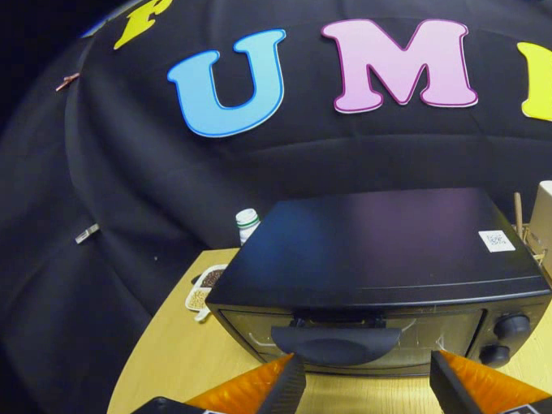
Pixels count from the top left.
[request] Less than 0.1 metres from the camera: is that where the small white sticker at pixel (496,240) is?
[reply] No
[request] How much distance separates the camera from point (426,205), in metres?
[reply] 0.279 metres
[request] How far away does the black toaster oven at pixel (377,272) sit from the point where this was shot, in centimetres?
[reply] 20.0 centimetres
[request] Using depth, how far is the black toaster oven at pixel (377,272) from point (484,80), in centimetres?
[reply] 70.6 centimetres
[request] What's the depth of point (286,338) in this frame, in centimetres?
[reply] 18.2 centimetres
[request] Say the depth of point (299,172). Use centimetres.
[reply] 74.2 centimetres
